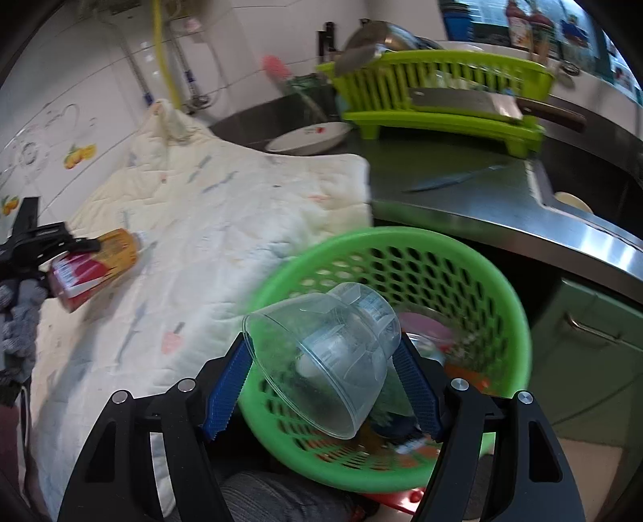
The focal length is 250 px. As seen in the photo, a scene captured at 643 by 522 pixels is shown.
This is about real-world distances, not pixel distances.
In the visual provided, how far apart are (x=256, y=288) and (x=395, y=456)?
0.746 ft

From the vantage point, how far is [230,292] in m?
0.233

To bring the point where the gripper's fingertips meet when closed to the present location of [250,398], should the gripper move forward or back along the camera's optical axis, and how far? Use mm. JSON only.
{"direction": "forward", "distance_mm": 55}

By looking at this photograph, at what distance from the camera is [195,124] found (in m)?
0.479

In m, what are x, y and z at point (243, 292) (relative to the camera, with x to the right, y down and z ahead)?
(-0.078, 0.019, 0.243)

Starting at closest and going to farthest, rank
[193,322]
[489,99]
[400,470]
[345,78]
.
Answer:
1. [400,470]
2. [193,322]
3. [489,99]
4. [345,78]

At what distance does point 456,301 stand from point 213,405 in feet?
0.924

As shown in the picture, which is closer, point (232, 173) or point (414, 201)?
point (414, 201)

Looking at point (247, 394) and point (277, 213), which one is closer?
point (247, 394)

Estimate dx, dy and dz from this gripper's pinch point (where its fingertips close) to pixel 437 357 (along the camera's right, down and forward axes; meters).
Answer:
(0.104, 0.040, 0.069)

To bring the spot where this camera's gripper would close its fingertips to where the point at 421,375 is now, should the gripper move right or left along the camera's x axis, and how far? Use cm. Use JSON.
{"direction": "right", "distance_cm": 3.5}

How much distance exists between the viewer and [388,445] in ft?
0.713

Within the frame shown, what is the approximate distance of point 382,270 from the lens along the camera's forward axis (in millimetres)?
312

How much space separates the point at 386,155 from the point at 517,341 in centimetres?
33.8

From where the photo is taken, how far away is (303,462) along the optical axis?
0.452 feet

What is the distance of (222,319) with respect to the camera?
22.8cm

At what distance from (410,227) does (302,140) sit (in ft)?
1.246

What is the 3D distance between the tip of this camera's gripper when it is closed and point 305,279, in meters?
0.169

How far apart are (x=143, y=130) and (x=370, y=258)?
0.573m

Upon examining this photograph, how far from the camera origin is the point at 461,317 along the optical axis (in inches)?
10.43

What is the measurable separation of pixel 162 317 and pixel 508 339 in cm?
33.8

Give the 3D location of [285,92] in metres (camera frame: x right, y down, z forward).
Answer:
(-0.103, -0.526, 0.571)

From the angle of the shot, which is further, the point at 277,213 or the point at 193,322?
the point at 277,213

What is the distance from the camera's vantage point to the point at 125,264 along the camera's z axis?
267mm

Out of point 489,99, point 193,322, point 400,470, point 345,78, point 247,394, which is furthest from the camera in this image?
point 345,78

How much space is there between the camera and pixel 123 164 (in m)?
0.420

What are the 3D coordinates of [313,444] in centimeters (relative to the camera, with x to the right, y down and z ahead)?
(-0.7, 15.5, 18.5)
